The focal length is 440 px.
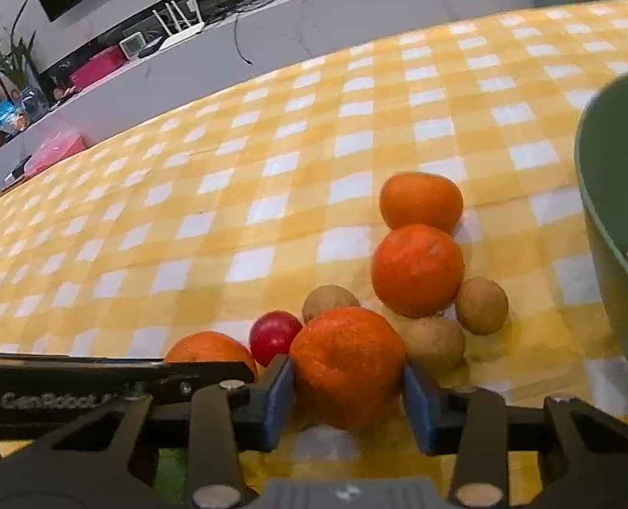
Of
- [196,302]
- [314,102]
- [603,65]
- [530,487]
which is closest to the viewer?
[530,487]

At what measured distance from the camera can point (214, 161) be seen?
0.410 metres

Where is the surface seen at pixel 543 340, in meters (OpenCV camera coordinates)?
(0.098, 0.037, 0.172)

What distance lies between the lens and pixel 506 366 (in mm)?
172

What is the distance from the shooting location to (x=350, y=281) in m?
0.241

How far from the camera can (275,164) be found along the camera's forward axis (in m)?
0.364

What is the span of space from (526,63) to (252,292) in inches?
12.42

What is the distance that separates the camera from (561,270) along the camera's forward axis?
190 mm

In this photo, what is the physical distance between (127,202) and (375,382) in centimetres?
36.4

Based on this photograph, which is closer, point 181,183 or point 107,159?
point 181,183

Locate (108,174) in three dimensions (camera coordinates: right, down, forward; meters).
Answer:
(-0.254, -0.098, 0.505)

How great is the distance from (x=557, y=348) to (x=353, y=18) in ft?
5.347

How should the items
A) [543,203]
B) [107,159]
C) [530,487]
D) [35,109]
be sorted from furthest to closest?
[35,109] > [107,159] > [543,203] > [530,487]

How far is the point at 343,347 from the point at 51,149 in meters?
2.150

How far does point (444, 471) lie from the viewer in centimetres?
15.2

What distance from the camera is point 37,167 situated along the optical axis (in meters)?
1.783

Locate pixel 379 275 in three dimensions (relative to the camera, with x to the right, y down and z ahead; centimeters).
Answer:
(3.0, 1.0, 20.4)

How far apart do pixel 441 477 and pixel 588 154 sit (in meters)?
0.135

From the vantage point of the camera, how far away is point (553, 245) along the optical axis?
203 millimetres

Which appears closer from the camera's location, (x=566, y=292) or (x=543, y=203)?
(x=566, y=292)

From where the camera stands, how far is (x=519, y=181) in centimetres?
24.8

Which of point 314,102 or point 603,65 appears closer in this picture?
point 603,65

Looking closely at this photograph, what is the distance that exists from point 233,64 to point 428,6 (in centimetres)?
79.1
